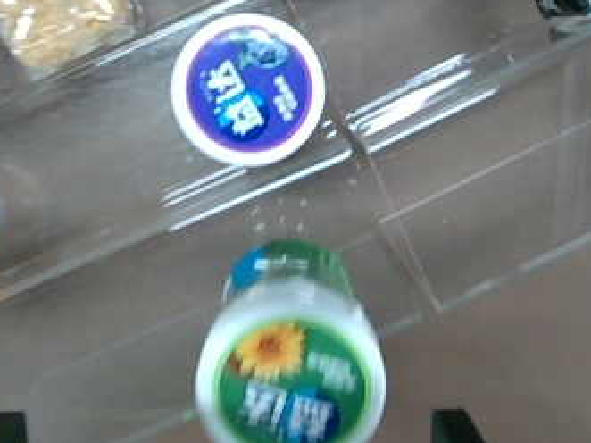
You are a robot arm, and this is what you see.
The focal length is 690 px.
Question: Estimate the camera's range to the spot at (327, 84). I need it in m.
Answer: Around 0.411 m.

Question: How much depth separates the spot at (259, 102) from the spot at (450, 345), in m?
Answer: I'd say 0.205 m.

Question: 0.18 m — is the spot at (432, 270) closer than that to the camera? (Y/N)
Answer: N

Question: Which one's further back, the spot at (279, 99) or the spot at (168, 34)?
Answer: The spot at (168, 34) is further away.

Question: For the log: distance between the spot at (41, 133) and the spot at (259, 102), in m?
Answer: The distance is about 0.217 m.

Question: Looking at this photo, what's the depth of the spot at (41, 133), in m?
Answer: The depth is 0.408 m.

